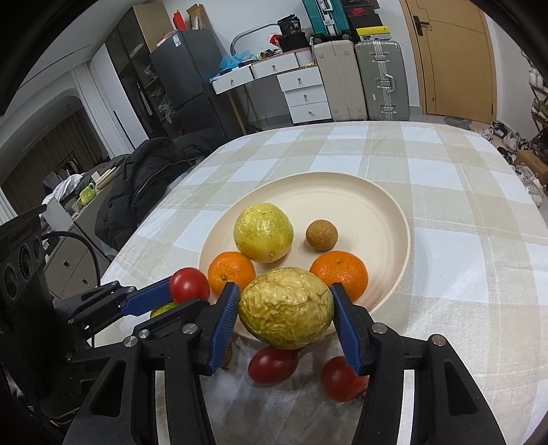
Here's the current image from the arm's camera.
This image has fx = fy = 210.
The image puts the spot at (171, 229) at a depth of 32.0 cm.
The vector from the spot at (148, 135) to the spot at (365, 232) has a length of 323.7 cm.
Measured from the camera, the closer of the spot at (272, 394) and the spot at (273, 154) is the spot at (272, 394).
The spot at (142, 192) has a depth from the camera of 61.4 cm.
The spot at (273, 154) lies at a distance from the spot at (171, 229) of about 24.1 cm.
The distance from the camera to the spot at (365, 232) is 19.5 cm.
